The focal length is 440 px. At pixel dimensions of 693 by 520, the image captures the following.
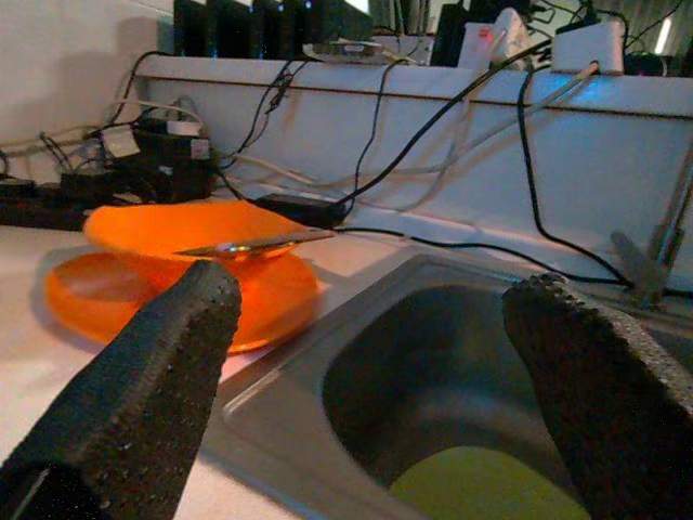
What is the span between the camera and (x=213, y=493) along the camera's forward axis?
201mm

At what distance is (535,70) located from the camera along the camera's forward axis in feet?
1.604

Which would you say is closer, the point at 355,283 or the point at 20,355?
the point at 20,355

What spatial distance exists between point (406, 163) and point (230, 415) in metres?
0.443

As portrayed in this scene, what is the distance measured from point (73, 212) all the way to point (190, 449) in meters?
0.566

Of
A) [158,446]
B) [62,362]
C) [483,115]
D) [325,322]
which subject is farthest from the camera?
[483,115]

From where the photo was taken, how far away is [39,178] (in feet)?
2.404

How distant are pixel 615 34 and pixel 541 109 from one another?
9.6 cm

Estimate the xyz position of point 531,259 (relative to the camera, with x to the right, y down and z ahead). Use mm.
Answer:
(235, 7, 556)

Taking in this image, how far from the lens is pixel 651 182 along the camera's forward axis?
0.474 meters

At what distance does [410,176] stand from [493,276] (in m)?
0.184

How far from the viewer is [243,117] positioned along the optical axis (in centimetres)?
74.0

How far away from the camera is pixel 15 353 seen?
11.39 inches

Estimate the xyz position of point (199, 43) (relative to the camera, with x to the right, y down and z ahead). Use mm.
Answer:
(-277, -396, 820)

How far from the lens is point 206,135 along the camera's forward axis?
0.757 metres

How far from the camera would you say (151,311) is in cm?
7.5

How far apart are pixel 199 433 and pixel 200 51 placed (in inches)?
34.91

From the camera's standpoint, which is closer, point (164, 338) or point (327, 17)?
point (164, 338)

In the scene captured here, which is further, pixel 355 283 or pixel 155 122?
pixel 155 122

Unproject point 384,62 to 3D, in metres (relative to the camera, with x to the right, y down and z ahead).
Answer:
(0.050, -0.252, 0.573)

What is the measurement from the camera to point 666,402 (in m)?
0.061

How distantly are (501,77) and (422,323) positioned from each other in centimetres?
30.2

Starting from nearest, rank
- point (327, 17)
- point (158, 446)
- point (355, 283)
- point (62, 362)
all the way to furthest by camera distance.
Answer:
1. point (158, 446)
2. point (62, 362)
3. point (355, 283)
4. point (327, 17)
